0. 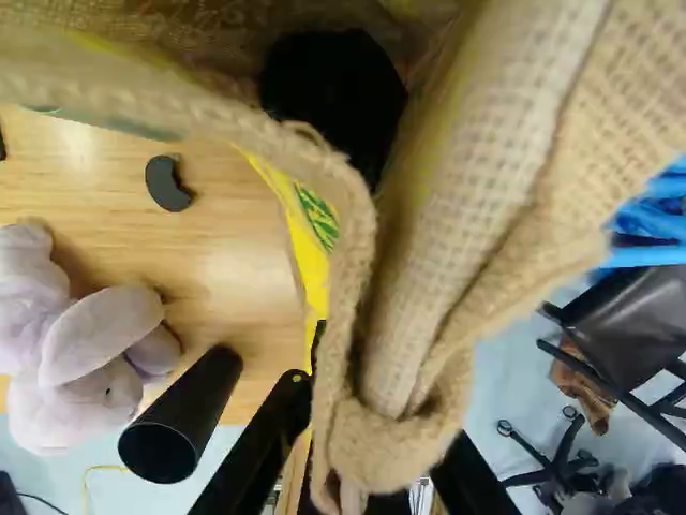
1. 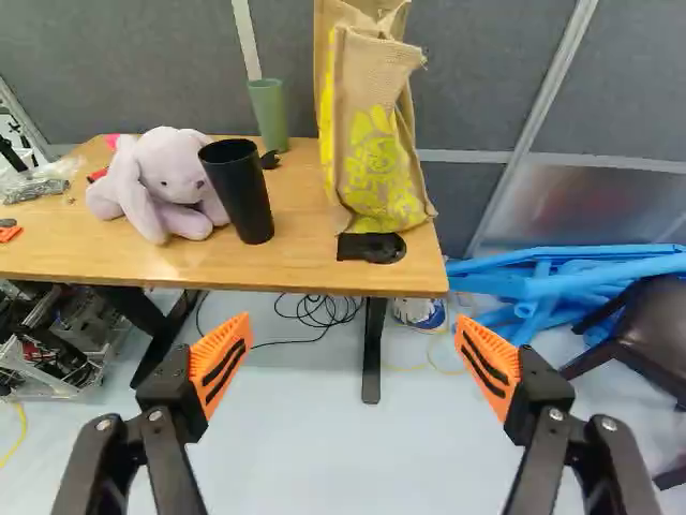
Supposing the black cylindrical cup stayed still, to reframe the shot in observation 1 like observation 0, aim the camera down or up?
up
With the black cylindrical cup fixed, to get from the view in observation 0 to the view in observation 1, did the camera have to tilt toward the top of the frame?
no
